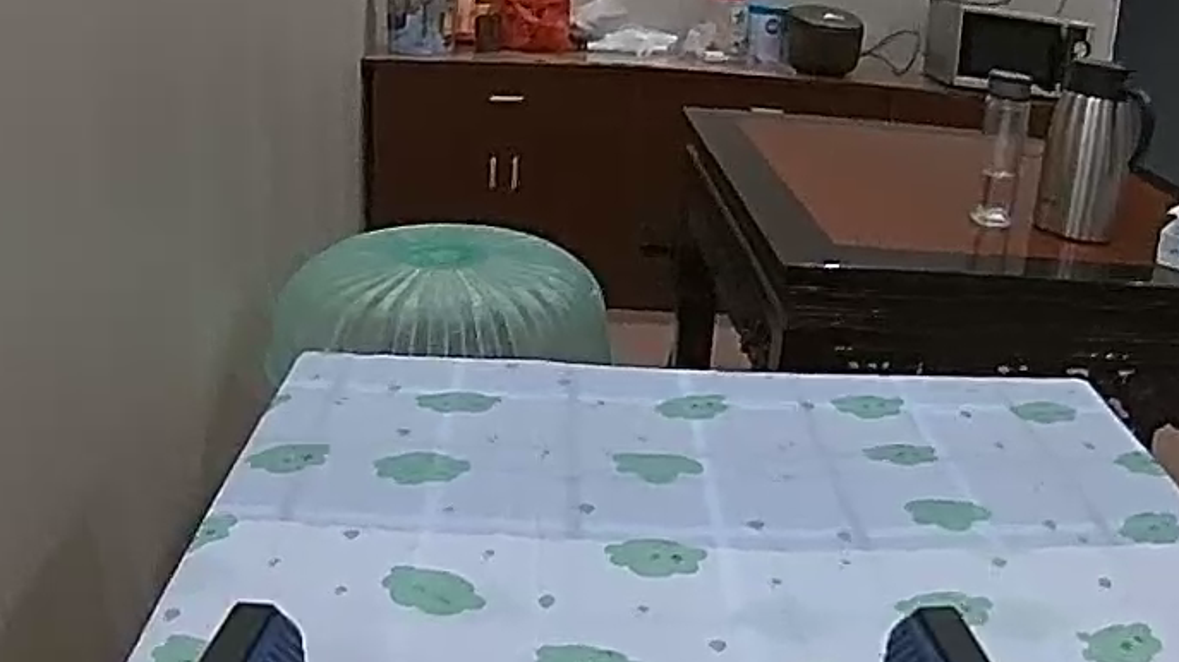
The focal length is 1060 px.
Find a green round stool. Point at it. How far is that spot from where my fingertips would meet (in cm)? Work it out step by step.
Where the fingertips would meet: pixel (598, 638), depth: about 12.9 cm
Green round stool: pixel (409, 290), depth: about 159.8 cm
Forward = object depth - fingertip depth = 159.8 - 12.9 = 146.9 cm
Right of the fingertips: about -27.7 cm
Down from the fingertips: about -12.3 cm
Distance = sqrt(forward^2 + right^2 + down^2) = sqrt(146.9^2 + (-27.7)^2 + (-12.3)^2) = 150.0 cm
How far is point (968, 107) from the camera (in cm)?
304.1
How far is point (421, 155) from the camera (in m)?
3.04
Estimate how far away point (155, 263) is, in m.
1.33
